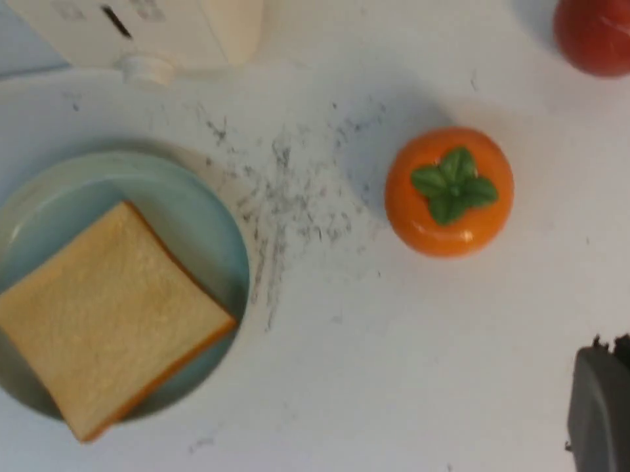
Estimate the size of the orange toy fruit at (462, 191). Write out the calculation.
Physical size ≈ 8.0 cm
Edge pixels: (385, 191), (513, 191)
Size in pixels = 513 - 385 = 128 px
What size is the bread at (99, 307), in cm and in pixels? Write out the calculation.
Physical size ≈ 10.2 cm
Edge pixels: (56, 253), (159, 383)
Size in pixels = √((159 - 56)² + (383 - 253)²) = 166 px
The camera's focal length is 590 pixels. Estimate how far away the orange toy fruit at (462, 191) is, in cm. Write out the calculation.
Depth = focal length × physical size / size in pixels = 590 × 8.0 / 128 = 36.9 cm
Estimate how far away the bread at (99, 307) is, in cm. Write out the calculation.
Depth = focal length × physical size / size in pixels = 590 × 10.2 / 166 = 36.3 cm
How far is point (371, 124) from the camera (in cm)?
43.7
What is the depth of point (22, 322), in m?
0.36
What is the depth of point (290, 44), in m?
0.45
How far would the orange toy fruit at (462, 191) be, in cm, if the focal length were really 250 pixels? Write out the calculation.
Depth = focal length × physical size / size in pixels = 250 × 8.0 / 128 = 15.6 cm
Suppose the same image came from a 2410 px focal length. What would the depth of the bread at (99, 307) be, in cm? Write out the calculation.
Depth = focal length × physical size / size in pixels = 2410 × 10.2 / 166 = 148.1 cm
